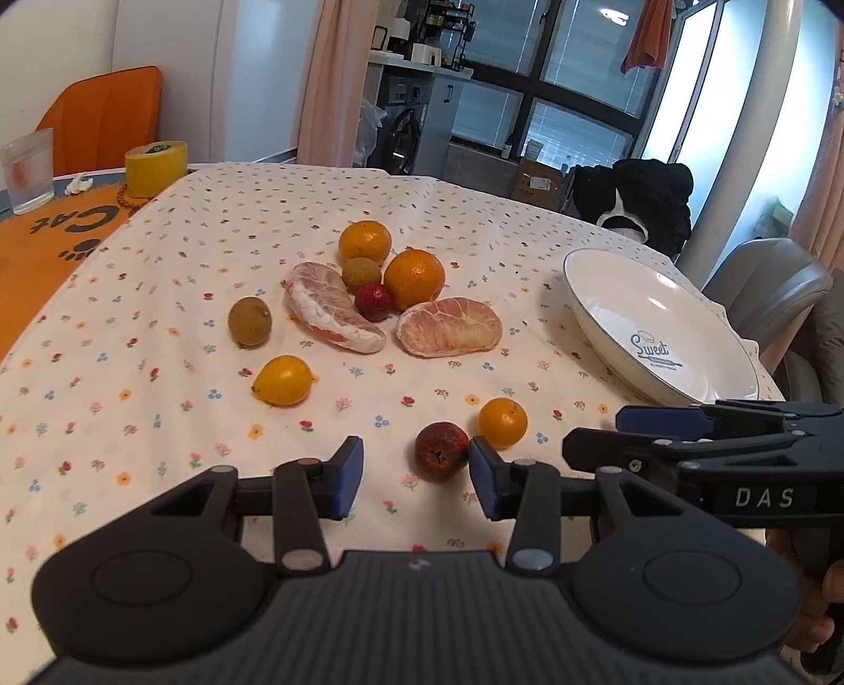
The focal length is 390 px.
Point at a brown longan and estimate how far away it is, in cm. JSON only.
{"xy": [360, 272], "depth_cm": 25.3}
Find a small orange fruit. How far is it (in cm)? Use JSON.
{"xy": [502, 423], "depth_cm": 18.3}
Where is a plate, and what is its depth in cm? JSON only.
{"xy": [623, 311], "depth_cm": 32.3}
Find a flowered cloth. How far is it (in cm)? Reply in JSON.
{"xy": [159, 295], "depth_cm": 20.0}
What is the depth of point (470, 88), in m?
2.320
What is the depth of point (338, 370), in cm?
21.0
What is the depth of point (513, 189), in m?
2.340
